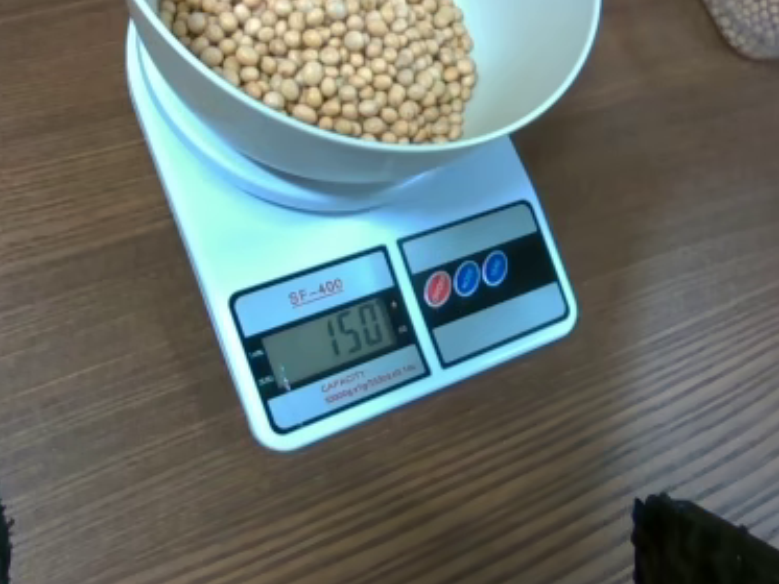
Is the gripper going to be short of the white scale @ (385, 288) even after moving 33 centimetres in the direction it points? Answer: Nope.
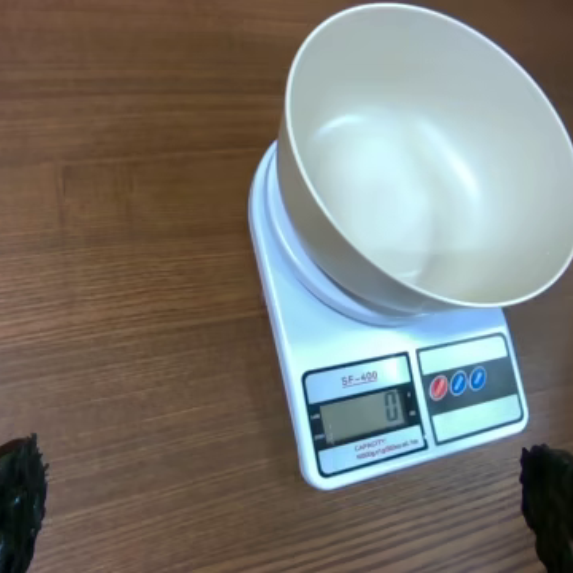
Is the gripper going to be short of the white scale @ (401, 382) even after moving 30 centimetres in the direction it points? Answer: Nope.
